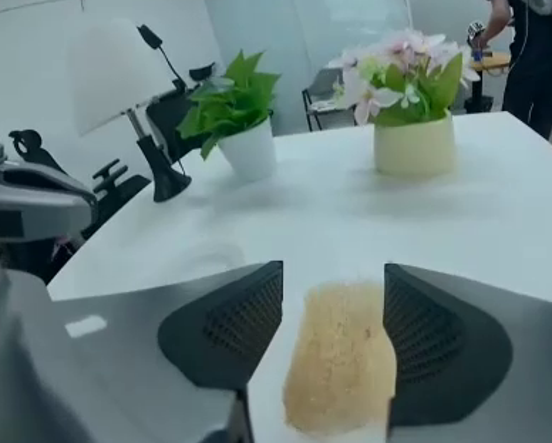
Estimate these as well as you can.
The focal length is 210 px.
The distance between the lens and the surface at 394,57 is 0.159 metres.
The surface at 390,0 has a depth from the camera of 1.019 metres.
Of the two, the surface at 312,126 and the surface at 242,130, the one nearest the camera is the surface at 242,130.
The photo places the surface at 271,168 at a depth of 0.385 metres.
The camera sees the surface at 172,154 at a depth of 1.896 metres.
